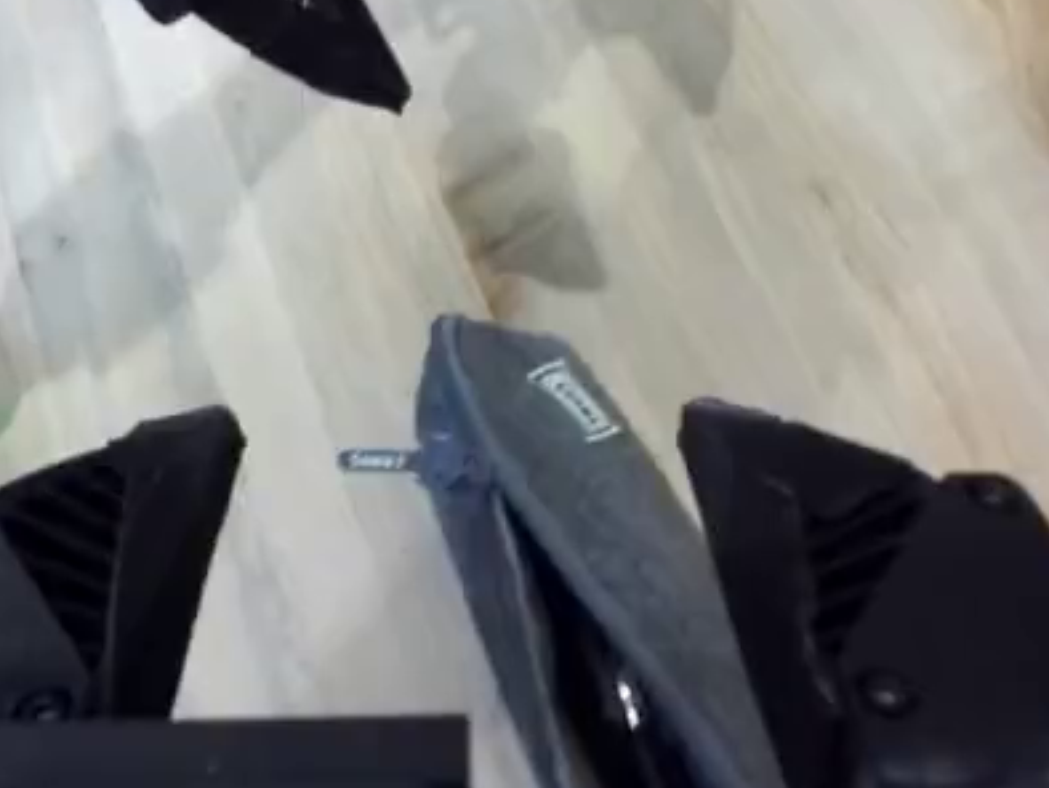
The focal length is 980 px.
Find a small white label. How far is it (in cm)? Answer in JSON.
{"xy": [552, 376], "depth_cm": 37.6}
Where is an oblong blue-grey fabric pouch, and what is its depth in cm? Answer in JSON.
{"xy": [552, 493], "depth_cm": 32.0}
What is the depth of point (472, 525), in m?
0.344
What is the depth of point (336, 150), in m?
0.472
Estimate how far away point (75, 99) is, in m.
0.532
